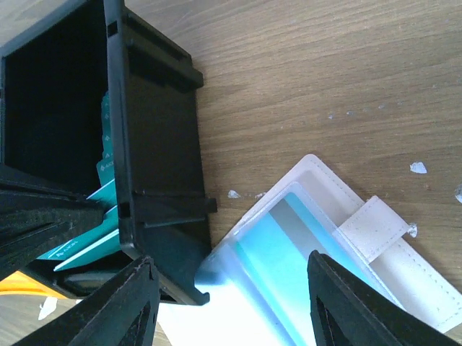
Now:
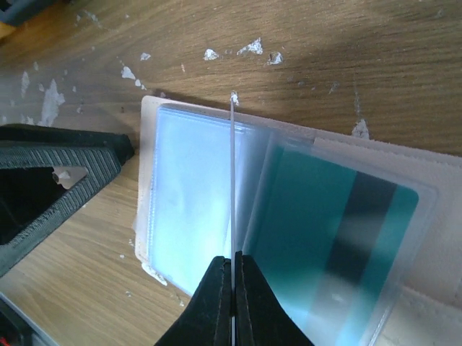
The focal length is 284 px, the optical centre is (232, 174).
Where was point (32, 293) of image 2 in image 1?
out of view
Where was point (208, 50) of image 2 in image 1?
[231, 191]
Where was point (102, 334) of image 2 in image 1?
out of view
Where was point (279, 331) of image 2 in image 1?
on the gripper
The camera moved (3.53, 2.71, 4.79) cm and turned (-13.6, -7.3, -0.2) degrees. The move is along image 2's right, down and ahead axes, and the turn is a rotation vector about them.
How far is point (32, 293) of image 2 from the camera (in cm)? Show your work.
Same point in image 1: out of view, so can't triangulate
Depth ≈ 32.5 cm
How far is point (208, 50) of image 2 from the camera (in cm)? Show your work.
Same point in image 1: (231, 191)
Lens distortion: small
Without the rotation = (231, 191) rotated by (13.6, 7.3, 0.2) degrees = (268, 123)
Parallax in y = 123 − 50 = 73 px
Pixels from centre = 123 − 174 = -51 px
Depth = (focal length × move down − pixels from centre × move ahead) ÷ parallax = (284 × 2.71 − (-51) × 4.79) ÷ 73 = (769.64 − (-244.29)) ÷ 73 = 1013.93 ÷ 73 = 13.9 cm
